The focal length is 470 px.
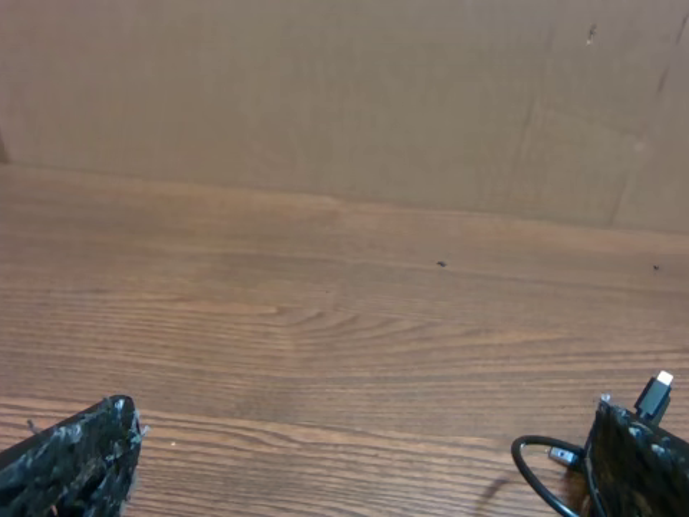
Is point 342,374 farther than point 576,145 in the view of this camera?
No

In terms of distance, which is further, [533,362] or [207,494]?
[533,362]

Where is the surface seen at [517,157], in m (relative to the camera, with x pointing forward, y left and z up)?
(0.581, -0.221, 0.129)

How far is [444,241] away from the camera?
1.749 feet

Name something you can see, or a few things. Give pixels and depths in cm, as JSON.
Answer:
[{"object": "brown cardboard wall", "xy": [342, 86], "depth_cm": 56.3}, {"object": "silvery-tipped plug", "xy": [653, 391], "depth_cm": 27.3}]

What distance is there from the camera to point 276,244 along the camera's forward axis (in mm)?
503

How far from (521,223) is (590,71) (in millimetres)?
195

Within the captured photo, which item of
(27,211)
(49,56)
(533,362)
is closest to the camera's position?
(533,362)

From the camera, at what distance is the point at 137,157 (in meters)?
0.631

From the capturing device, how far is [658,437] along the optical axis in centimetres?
7.4

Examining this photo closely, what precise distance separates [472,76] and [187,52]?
340 mm

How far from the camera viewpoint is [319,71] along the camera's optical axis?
0.557m

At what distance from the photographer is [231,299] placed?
1.359ft

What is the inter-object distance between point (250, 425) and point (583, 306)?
32.6cm

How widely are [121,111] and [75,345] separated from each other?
1.190ft

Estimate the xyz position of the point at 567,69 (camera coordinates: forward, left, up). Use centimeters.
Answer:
(52.9, -26.2, 22.1)

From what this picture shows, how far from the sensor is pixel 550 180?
59.1 cm

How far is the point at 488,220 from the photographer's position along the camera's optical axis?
59.3 cm
